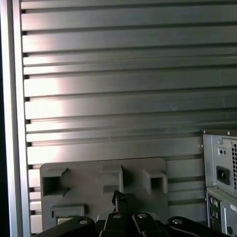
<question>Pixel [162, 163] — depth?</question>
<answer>35.3 cm</answer>
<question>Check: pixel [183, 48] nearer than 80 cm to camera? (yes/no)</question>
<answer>yes</answer>
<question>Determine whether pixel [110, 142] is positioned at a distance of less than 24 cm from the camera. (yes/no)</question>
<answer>no</answer>
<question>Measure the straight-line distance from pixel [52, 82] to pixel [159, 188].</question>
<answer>26.1 cm</answer>
